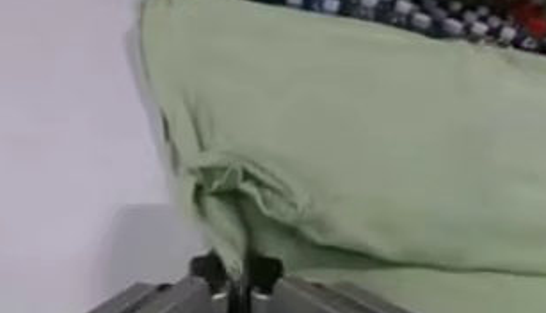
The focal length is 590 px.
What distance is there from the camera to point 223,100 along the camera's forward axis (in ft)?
1.105

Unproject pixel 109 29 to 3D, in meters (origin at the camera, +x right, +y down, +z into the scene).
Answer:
(-0.107, -0.083, 0.369)

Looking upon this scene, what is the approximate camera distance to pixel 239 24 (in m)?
0.427

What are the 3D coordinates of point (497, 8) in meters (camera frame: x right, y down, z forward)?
(0.549, -0.370, 1.515)

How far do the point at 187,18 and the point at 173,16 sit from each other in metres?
0.011

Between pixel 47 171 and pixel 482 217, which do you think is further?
pixel 482 217

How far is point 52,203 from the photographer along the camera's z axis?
0.233m

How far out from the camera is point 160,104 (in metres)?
0.314

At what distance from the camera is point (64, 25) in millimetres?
356

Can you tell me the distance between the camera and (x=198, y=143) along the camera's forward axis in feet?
0.978

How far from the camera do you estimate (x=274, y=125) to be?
1.089 ft

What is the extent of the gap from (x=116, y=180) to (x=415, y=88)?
0.817ft

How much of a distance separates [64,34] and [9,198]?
154mm

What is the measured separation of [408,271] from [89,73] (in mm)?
195

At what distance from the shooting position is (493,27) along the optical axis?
1419 millimetres

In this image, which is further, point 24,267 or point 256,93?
point 256,93

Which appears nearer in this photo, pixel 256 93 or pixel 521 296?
pixel 521 296

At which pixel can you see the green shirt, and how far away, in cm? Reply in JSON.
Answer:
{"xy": [465, 153], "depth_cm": 37.0}
